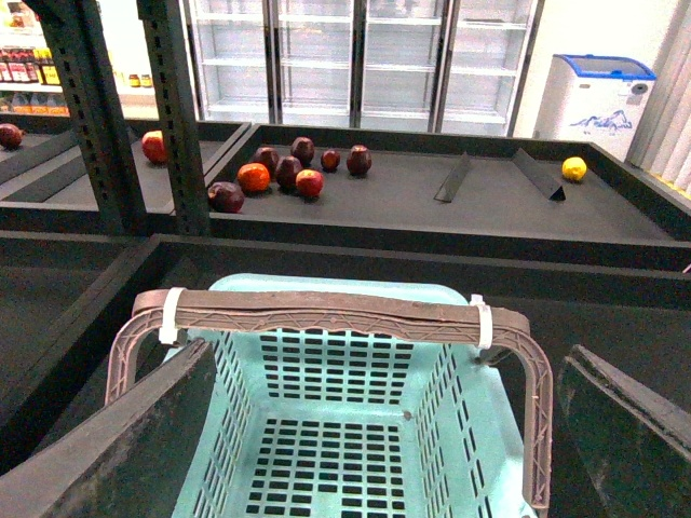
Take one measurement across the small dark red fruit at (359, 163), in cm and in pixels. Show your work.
Physical size ≈ 9.0 cm
Edges: (359, 145), (359, 175)
Apparent size = 175 - 145 = 30 px
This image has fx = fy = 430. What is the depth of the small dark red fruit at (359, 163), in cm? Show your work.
Depth = focal length * physical size / apparent size = 430 * 9.0 / 30 = 129.0 cm
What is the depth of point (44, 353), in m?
0.540
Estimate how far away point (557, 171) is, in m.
1.428
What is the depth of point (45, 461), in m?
0.061
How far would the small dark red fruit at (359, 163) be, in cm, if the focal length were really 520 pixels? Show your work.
Depth = focal length * physical size / apparent size = 520 * 9.0 / 30 = 156.0 cm
